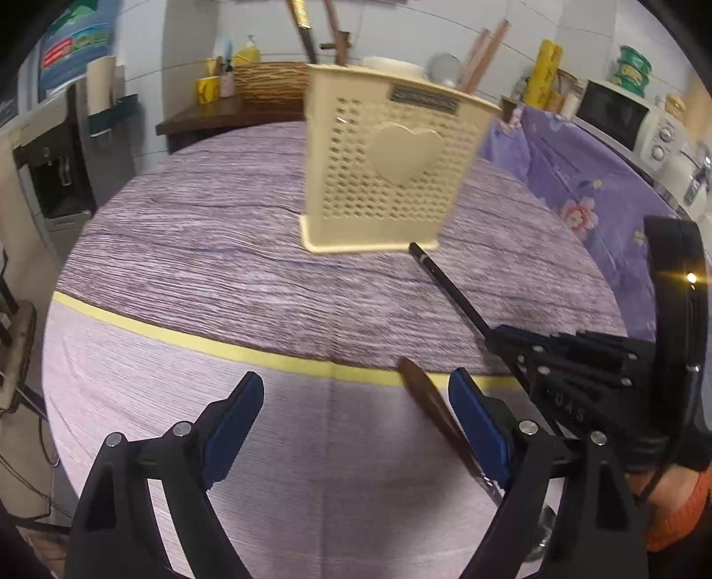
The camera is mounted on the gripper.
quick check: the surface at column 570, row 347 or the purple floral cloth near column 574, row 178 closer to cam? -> The surface at column 570, row 347
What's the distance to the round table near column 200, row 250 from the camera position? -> Roughly 216 millimetres
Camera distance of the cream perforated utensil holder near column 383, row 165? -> Roughly 179 millimetres
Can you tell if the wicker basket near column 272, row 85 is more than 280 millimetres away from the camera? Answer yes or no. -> Yes
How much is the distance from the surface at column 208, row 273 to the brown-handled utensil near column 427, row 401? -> Roughly 190 millimetres
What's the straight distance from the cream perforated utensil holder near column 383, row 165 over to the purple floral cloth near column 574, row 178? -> Roughly 806 millimetres
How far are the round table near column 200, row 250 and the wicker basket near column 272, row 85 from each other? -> Roughly 638 millimetres
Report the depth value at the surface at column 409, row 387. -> Roughly 163 millimetres
